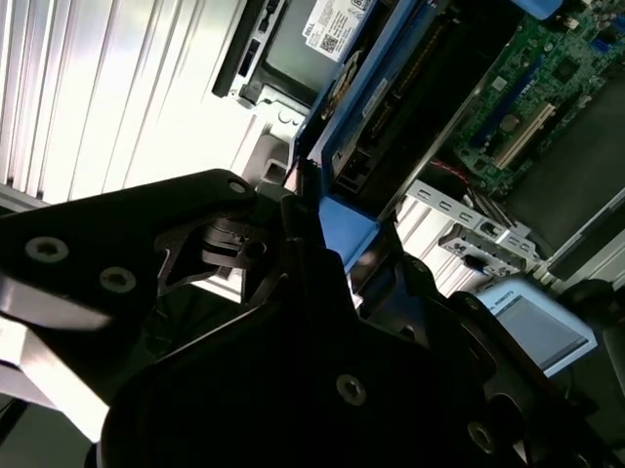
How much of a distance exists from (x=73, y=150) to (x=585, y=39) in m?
0.60

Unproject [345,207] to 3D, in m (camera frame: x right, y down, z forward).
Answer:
(0.012, -0.009, 0.133)

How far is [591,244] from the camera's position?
1.120ft

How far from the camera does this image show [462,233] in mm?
386

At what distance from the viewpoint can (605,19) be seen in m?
0.38

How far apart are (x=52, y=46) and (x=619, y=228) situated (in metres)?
0.60

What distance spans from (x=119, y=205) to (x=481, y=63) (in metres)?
0.11

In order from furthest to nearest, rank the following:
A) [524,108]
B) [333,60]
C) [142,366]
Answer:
[524,108] > [333,60] > [142,366]

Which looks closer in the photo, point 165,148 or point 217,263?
point 217,263

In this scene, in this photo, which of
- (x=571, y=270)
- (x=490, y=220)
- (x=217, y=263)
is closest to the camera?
(x=217, y=263)

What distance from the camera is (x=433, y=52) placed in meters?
0.12

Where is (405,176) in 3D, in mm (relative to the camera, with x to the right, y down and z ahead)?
(32, -19, 132)

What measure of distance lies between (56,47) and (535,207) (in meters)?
0.56

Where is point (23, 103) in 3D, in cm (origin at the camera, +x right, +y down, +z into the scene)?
(-34.5, -15.4, 45.9)

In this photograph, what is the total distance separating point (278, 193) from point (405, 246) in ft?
1.48

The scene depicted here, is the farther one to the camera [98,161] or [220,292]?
[220,292]

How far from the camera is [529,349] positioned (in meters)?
0.61

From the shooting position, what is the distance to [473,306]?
0.12 metres

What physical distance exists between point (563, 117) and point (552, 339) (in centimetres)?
35.3

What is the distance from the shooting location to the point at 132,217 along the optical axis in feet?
0.27

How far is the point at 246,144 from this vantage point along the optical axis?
1.568 ft

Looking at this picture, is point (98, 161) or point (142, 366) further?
point (98, 161)

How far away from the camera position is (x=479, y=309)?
0.384 ft
